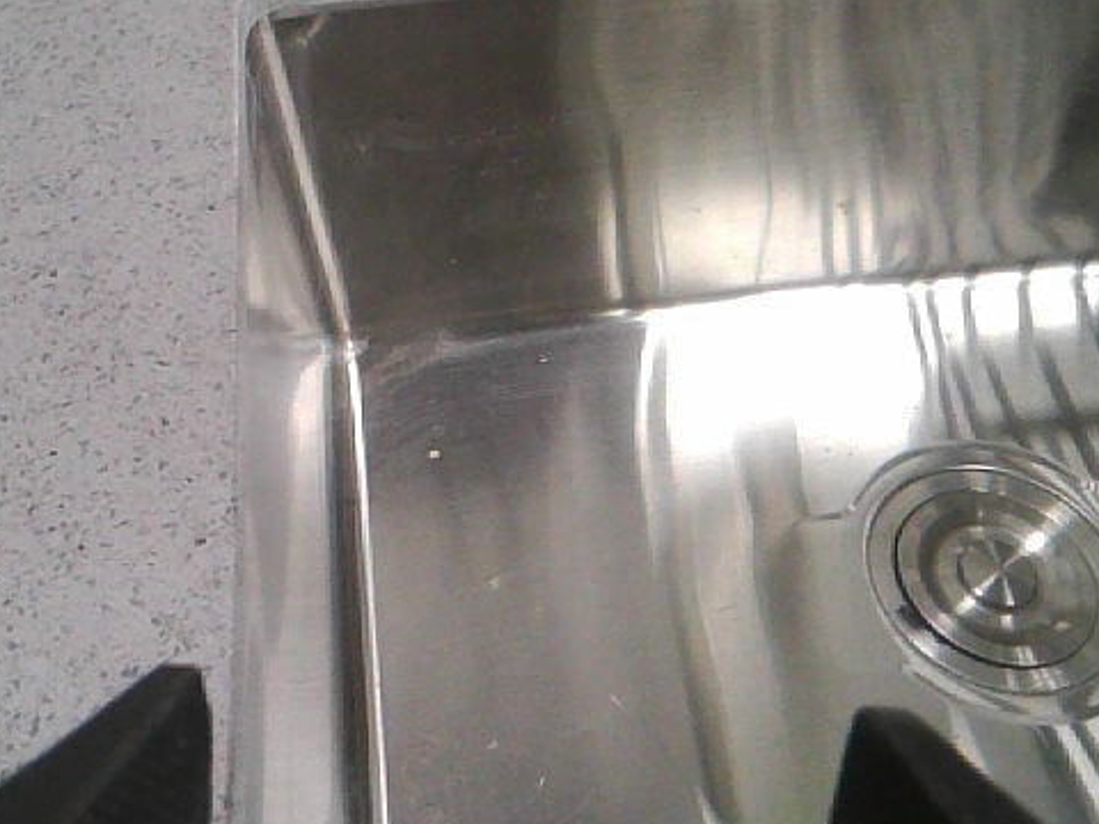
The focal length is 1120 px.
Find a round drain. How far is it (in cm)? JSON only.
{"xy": [999, 577], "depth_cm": 50.8}
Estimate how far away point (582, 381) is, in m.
0.557
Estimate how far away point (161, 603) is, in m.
0.274
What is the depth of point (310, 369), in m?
0.525
